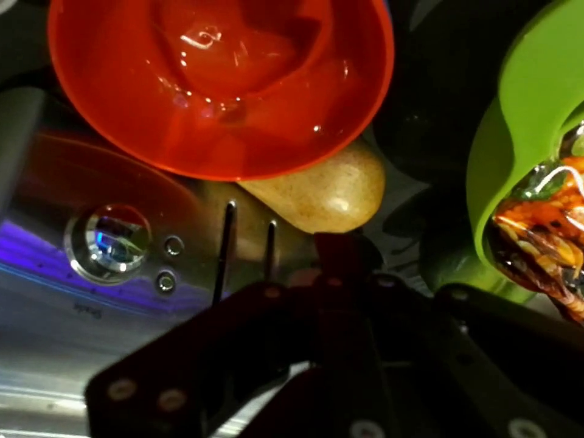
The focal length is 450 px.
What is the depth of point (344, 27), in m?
0.191
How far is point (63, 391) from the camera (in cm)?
18.3
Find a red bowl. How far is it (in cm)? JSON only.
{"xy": [225, 121], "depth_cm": 23.8}
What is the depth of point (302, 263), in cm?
28.2
